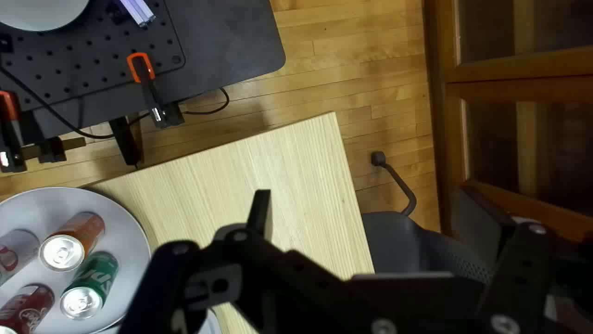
If I'm looking through this camera, how far away is the green Sprite can @ (90, 285)? (Unit: meters) A rough figure will do.
0.48 m
How far is the point at (482, 145) to the orange can @ (72, 241)? (Unit: meters) A rough figure will do.
1.25 m
What is the depth value of the round grey tray @ (131, 260)? (Unit: meters) A rough figure will do.
0.59 m
Compute the norm of the vector from the Dr Pepper can @ (28, 306) to the silver can @ (18, 253). (Unit: meters) A rough figure will do.
0.09 m
